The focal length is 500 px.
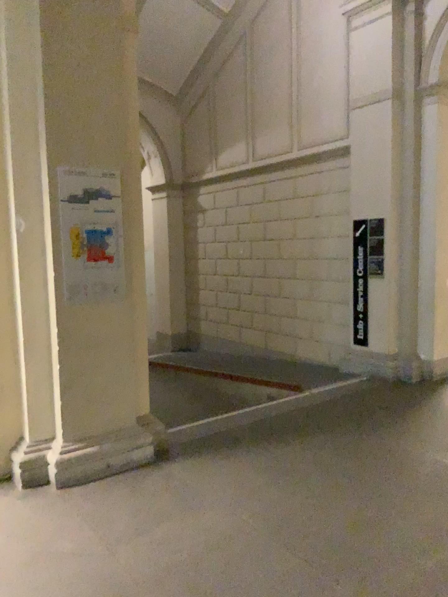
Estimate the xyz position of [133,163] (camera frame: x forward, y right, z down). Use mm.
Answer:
(3533, -645, -937)

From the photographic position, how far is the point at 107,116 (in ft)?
11.1

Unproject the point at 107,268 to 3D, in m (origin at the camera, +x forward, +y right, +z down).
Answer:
(3.46, -0.81, -0.20)

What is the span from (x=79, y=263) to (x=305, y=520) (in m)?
2.11

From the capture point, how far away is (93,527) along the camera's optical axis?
9.19ft

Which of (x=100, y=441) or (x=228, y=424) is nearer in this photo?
(x=100, y=441)

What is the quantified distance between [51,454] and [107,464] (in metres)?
0.38

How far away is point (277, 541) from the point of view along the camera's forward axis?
8.65 feet

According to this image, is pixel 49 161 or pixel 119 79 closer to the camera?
pixel 49 161

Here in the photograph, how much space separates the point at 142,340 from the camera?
3633 mm

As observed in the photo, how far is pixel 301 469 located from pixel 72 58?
3.11 m

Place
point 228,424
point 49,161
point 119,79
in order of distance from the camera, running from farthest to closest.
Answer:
point 228,424, point 119,79, point 49,161

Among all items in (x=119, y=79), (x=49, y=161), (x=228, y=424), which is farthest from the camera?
(x=228, y=424)

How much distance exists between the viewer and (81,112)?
329cm

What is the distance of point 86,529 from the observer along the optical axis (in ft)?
9.12

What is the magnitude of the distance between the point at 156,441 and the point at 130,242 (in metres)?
1.45

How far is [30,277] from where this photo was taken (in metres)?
3.31

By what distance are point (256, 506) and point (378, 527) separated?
2.26 ft

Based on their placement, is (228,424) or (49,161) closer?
(49,161)

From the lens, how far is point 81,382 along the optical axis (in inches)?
134

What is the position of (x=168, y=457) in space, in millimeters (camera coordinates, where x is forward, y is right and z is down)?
(3688, -417, 1175)

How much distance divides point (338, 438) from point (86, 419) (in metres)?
1.93

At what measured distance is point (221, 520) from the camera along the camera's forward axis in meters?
2.84
